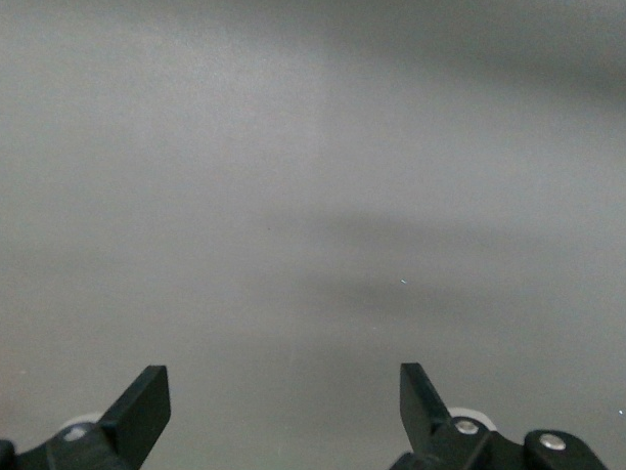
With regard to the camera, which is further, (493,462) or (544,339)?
(544,339)

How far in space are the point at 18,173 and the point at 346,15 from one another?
44.2 cm

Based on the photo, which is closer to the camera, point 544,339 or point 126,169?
point 126,169

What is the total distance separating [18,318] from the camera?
1.759ft

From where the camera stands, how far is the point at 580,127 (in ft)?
1.62

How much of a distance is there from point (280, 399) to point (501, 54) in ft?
1.77

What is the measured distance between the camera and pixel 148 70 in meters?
0.46

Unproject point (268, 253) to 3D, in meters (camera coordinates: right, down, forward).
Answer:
(-0.059, 0.024, 0.522)

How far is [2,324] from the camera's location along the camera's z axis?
21.15 inches

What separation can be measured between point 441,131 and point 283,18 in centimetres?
22.9

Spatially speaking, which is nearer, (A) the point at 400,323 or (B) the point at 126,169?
(B) the point at 126,169

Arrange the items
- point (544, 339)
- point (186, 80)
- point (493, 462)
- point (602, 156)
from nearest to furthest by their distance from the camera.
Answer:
point (493, 462) < point (186, 80) < point (602, 156) < point (544, 339)

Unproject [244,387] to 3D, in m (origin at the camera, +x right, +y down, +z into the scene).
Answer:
(-0.099, 0.221, 0.570)

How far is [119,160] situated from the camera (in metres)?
0.49

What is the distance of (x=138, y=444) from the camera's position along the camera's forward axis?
0.407 ft

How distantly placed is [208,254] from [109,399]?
27.1cm

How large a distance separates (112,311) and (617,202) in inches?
27.15

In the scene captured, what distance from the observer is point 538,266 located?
53.6 centimetres

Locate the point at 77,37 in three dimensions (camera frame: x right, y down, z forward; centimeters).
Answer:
(-27.2, -22.7, 45.4)

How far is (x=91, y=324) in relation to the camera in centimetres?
54.0

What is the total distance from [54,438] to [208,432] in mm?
546

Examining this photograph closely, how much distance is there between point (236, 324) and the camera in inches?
21.45

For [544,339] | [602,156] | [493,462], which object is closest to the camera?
[493,462]
